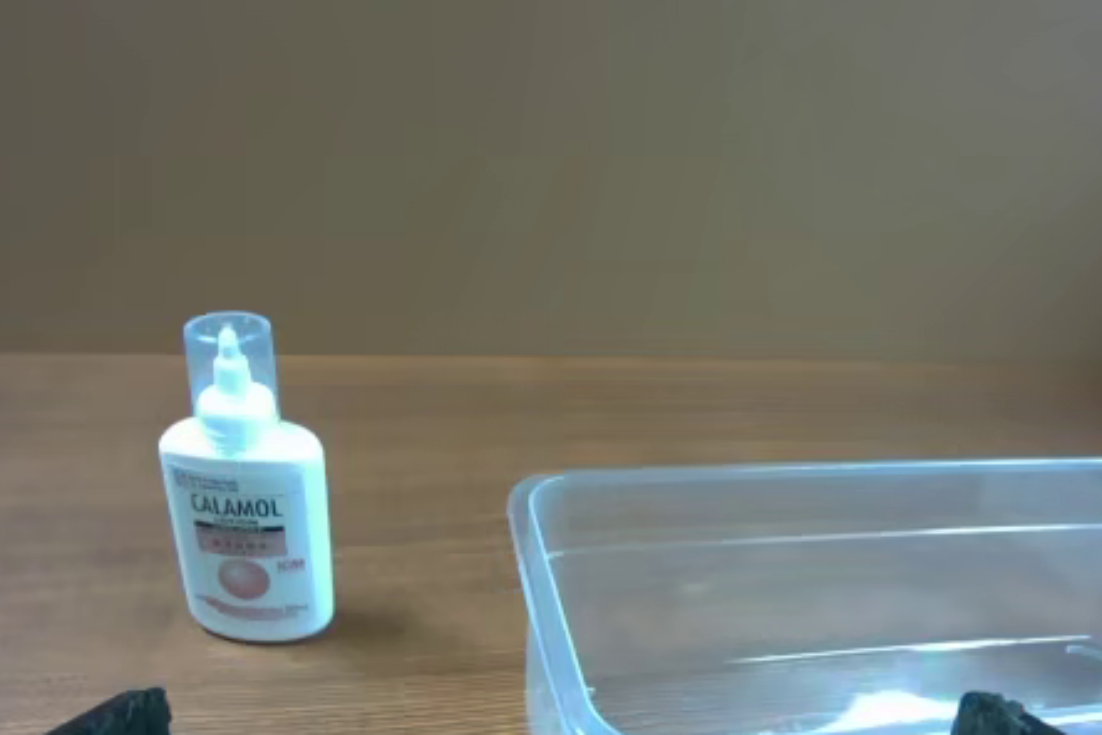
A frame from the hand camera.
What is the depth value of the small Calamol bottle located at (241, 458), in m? ~0.294 m
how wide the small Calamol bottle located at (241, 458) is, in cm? ~6.0 cm
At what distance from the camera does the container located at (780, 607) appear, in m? ~0.348 m
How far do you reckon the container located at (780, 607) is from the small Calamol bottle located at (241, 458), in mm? ~227 mm
